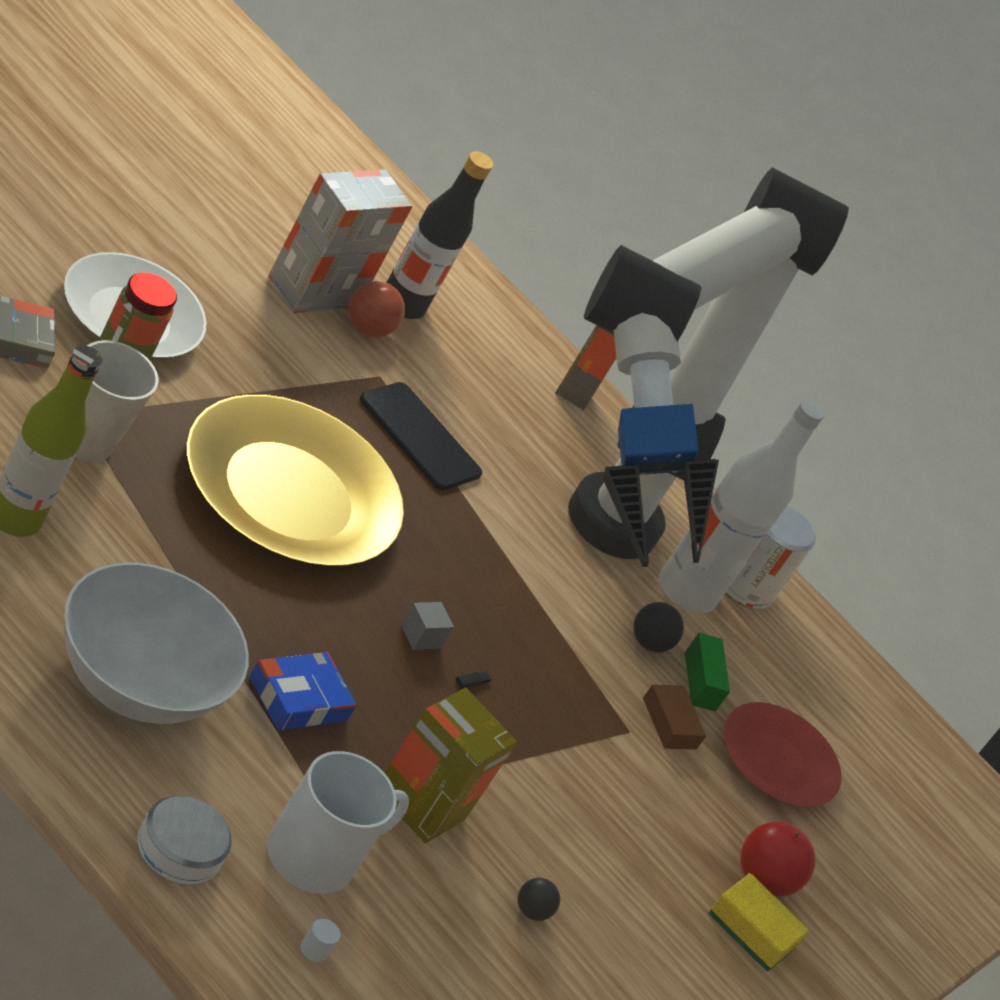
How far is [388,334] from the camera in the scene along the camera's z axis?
3.38 m

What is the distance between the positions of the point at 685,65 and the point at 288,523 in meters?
2.96

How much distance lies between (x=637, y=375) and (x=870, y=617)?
1962 mm

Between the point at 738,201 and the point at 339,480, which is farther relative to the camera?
the point at 738,201

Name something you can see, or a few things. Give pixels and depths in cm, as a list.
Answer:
- ball (376,309): 334.8 cm
- cup (115,398): 295.7 cm

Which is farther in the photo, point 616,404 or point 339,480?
point 616,404

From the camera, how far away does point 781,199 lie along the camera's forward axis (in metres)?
3.10

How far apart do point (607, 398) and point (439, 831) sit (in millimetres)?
821

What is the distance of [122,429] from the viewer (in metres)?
3.01

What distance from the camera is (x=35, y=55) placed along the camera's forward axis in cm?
350.2

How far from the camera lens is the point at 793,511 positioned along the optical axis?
332.3 cm

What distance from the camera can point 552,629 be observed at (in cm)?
316.6

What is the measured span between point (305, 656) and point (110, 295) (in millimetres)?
555

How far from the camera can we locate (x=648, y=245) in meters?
5.32

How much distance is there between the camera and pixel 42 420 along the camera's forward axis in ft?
9.26

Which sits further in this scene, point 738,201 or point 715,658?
point 738,201

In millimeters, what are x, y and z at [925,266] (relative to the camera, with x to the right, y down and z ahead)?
(848, -465, 5694)

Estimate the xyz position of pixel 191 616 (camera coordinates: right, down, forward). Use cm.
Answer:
(-31.1, 11.7, 287.9)
